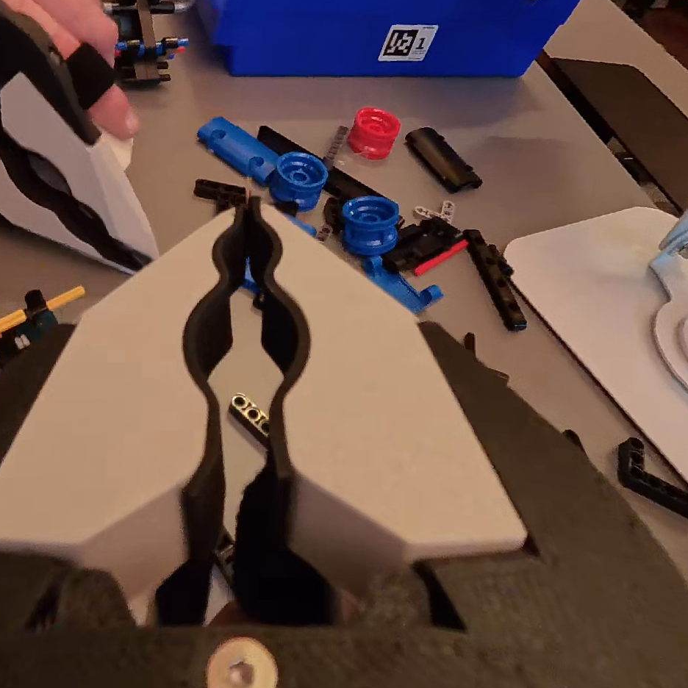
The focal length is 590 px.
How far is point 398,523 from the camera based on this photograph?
7.1 cm

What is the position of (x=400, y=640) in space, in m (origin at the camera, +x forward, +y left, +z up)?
(0.057, -0.004, -0.025)

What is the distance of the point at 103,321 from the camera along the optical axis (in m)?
0.089

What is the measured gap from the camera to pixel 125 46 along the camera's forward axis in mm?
329

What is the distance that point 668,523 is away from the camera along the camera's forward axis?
0.987 ft

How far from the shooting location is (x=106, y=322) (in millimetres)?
90

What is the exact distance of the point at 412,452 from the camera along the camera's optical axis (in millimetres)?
79

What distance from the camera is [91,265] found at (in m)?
0.274

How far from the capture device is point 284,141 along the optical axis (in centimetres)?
36.1

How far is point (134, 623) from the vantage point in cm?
5.7
